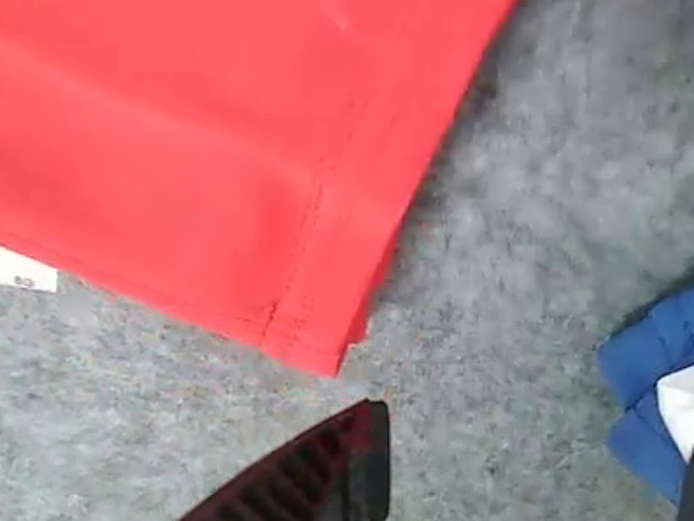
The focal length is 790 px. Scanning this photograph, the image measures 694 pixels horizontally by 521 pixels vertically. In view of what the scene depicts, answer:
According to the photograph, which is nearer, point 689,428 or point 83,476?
point 689,428

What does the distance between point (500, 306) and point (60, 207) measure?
11.5 cm

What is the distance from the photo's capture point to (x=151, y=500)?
0.25 meters

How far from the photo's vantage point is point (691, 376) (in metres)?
0.18

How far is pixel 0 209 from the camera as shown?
21.2 cm

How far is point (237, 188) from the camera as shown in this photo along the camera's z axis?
201 mm

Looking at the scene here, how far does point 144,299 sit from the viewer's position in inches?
8.58

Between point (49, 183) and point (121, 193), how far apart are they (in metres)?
0.02

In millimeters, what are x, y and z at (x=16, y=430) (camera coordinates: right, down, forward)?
(-97, 50, 243)

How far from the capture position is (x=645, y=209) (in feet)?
0.63

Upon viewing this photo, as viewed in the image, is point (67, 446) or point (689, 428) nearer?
point (689, 428)

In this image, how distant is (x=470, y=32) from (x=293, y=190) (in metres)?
0.06

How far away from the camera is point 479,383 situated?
217 millimetres

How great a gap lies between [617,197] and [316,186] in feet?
0.24

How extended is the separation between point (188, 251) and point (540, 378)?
3.94 inches

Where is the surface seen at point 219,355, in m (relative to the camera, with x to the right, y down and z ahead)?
(-0.035, 0.026, 0.224)

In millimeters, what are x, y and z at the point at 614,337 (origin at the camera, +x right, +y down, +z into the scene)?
(68, 20, 197)

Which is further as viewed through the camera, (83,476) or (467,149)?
(83,476)

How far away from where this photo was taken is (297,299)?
0.21m

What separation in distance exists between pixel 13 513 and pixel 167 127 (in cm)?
13.8

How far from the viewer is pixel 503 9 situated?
17.5 centimetres
